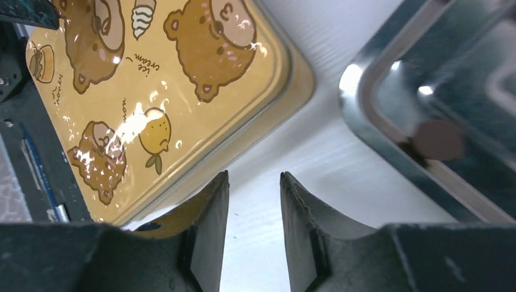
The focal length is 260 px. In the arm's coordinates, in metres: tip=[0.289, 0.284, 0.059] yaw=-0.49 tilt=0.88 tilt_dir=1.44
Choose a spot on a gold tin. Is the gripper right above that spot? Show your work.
Gold tin: pixel (171, 78)
Where the gripper would land: (282, 163)
Error right in the image: about -0.048 m
Error up in the image: about 0.056 m
Image right, in the arm's axes = (cos(yaw), sin(yaw)) = (cos(-0.49), sin(-0.49)) = (0.882, -0.471)
Image up, in the arm's axes = (-sin(yaw), cos(yaw)) = (0.471, 0.882)
Move = error right * image right + error up * image up = -0.048 * (0.882, -0.471) + 0.056 * (0.471, 0.882) = (-0.016, 0.072) m
Target = tip + move = (0.289, 0.284) + (-0.016, 0.072) = (0.273, 0.356) m
Length of the move = sqrt((-0.016)^2 + 0.072^2) = 0.074 m
Lined up (within 0.02 m)? 0.074 >= 0.02, so no
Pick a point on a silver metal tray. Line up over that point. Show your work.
Silver metal tray: pixel (431, 71)
Where the gripper would land: (282, 163)
Error right in the image: about 0.092 m
Error up in the image: about 0.061 m
Image right, in the arm's axes = (cos(yaw), sin(yaw)) = (cos(-0.49), sin(-0.49)) = (0.882, -0.471)
Image up, in the arm's axes = (-sin(yaw), cos(yaw)) = (0.471, 0.882)
Move = error right * image right + error up * image up = 0.092 * (0.882, -0.471) + 0.061 * (0.471, 0.882) = (0.110, 0.010) m
Target = tip + move = (0.289, 0.284) + (0.110, 0.010) = (0.399, 0.294) m
Length of the move = sqrt(0.110^2 + 0.010^2) = 0.110 m
Lined up before moving (within 0.02 m)? 0.110 >= 0.02, so no
